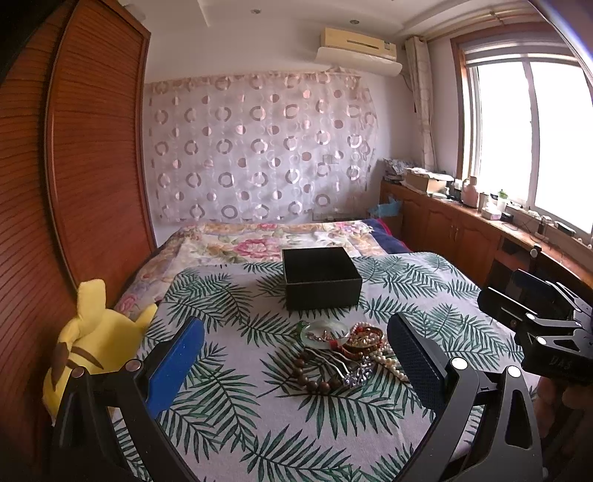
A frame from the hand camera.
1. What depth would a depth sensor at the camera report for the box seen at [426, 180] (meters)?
1.59 metres
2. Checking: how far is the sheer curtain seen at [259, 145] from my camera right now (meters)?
1.95 metres
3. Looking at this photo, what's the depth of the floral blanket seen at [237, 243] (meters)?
1.32 metres
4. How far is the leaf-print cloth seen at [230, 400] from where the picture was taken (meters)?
0.22 metres
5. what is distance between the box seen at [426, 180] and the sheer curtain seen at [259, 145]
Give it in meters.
1.52 metres
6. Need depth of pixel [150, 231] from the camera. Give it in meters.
1.20 metres
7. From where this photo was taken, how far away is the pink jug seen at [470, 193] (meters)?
1.34 metres
